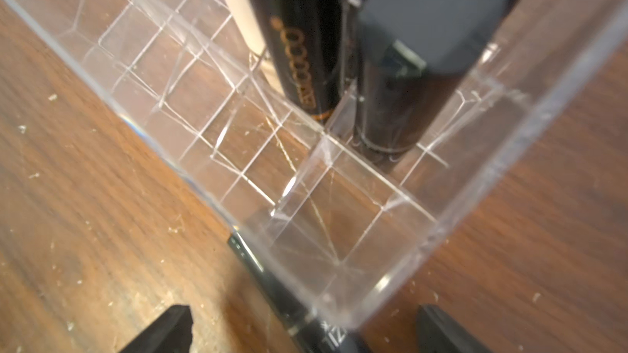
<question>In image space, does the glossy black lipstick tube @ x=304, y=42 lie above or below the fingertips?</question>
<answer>above</answer>
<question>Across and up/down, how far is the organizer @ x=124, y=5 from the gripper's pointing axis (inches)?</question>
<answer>4.2 inches to the left / 4.0 inches up</answer>
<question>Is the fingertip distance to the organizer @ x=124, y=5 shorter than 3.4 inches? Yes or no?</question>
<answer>no</answer>
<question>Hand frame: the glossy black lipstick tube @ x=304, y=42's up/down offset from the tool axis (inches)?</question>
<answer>3.4 inches up</answer>
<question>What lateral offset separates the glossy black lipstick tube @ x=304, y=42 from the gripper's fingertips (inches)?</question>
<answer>0.1 inches to the right</answer>
